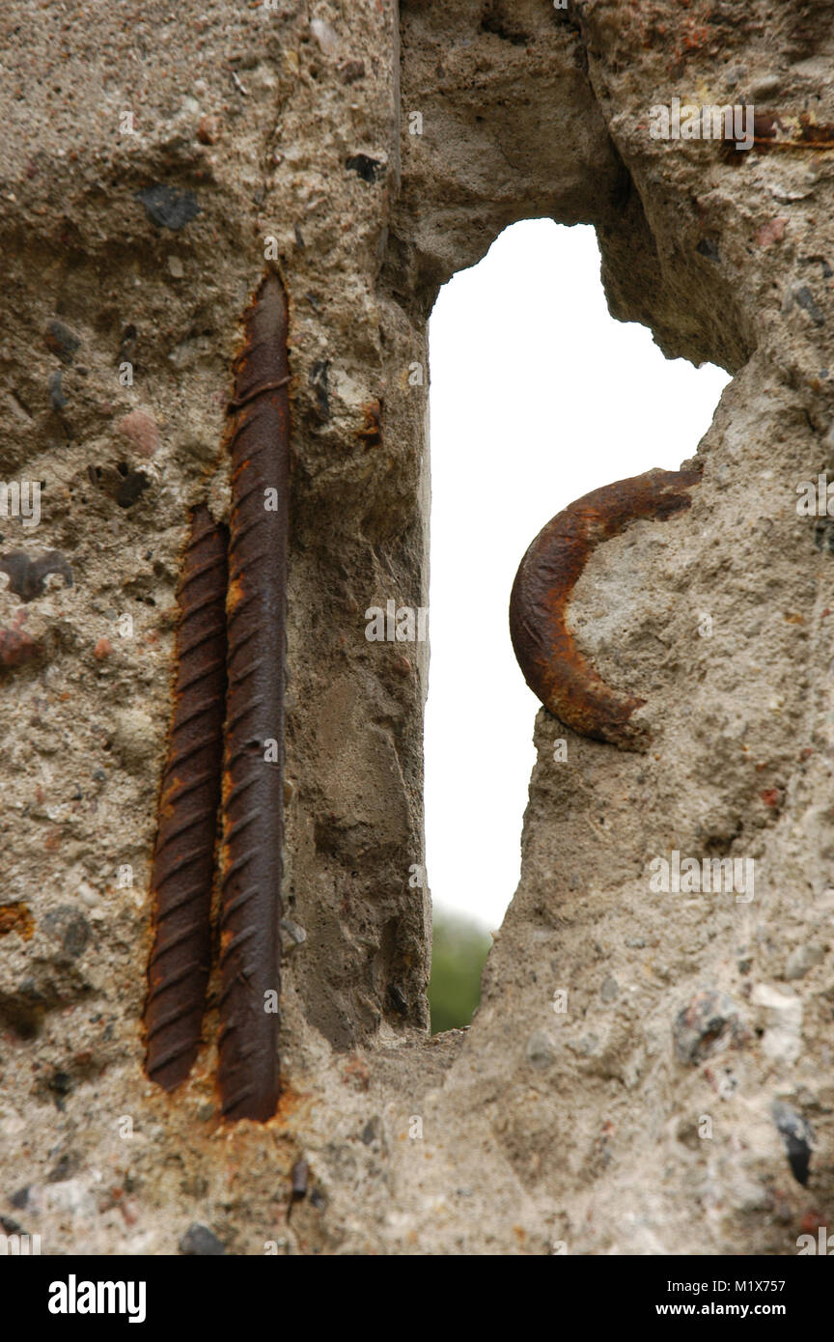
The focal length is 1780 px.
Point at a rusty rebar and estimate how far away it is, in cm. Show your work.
Location: (254, 716)
Edge pixels: (247, 1113), (267, 281)
Size in pixels = √((267 - 247)² + (1113 - 281)²) = 832 px
Real size ≈ 23.0 cm
Distance from the camera = focal length × real size / size in pixels = 1780 × 23.0 / 832 = 49.2 cm
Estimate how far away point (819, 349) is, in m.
0.494
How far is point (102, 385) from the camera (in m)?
0.507
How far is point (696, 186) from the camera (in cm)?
51.6
